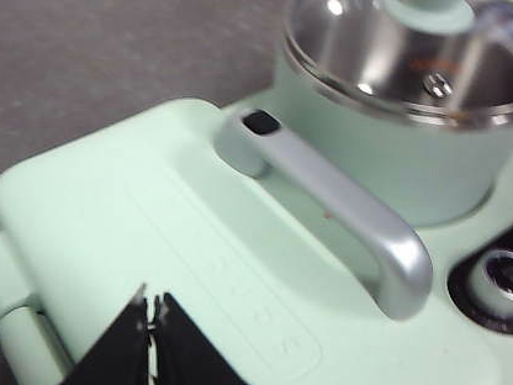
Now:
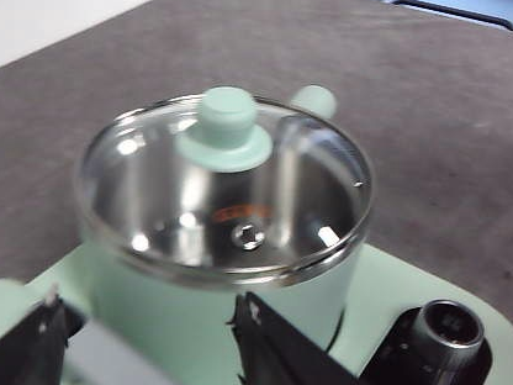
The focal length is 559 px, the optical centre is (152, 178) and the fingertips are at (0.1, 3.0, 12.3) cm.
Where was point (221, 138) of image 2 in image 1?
[429, 2]
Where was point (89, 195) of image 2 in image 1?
[295, 35]
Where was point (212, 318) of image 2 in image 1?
[389, 148]
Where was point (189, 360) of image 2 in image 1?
[365, 176]
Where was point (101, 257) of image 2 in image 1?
[295, 89]
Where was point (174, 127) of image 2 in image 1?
out of view
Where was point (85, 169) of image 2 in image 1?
[295, 14]
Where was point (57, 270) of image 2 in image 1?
[241, 105]
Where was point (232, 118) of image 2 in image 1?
out of view
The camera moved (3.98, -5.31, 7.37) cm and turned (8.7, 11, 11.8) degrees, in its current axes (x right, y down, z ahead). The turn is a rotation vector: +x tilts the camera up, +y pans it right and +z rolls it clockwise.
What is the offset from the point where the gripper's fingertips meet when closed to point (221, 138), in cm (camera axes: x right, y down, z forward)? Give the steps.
In image 1: (429, 2)
Lens distortion: small
With the camera's turn undone = (429, 2) rotated by (-8.7, -11, -11.8) degrees = (270, 63)
Disparity in y = 63 - 138 = -75 px
Pixels from centre = 63 - 178 = -115 px
Depth = (focal length × move down - pixels from centre × move ahead) / disparity = (559 × (-5.31) - (-115) × 7.37) / (-75) = (-2968.29 - (-847.55)) / (-75) = -2120.74 / (-75) = 28.3 cm
Right of the camera = (x - centre x) × depth / focal length = (221 - 152) × 28.3 / 559 = 3.5 cm
Down from the camera = (y - centre y) × depth / focal length = (138 - 178) × 28.3 / 559 = -2.0 cm
Offset = (right, down, depth) - fingertips = (3.5, -2.0, 28.3) - (0.1, 3.0, 12.3) = (3.4, -5.0, 16.0) cm
Between the fingers? no
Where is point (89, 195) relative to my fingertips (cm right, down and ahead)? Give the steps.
In image 1: (295, 35)
Lens distortion: small
With the camera's turn undone = (295, 35) rotated by (-8.7, -11, -11.8) degrees = (161, 111)
Disparity in y = 111 - 195 = -84 px
Pixels from centre = 111 - 178 = -67 px
Depth = (focal length × move down - pixels from centre × move ahead) / disparity = (559 × (-5.31) - (-67) × 7.37) / (-84) = (-2968.29 - (-493.79)) / (-84) = -2474.5 / (-84) = 29.5 cm
Right of the camera = (x - centre x) × depth / focal length = (89 - 152) × 29.5 / 559 = -3.3 cm
Down from the camera = (y - centre y) × depth / focal length = (195 - 178) × 29.5 / 559 = 0.9 cm
Offset = (right, down, depth) - fingertips = (-3.3, 0.9, 29.5) - (0.1, 3.0, 12.3) = (-3.4, -2.1, 17.2) cm
Between the fingers? no
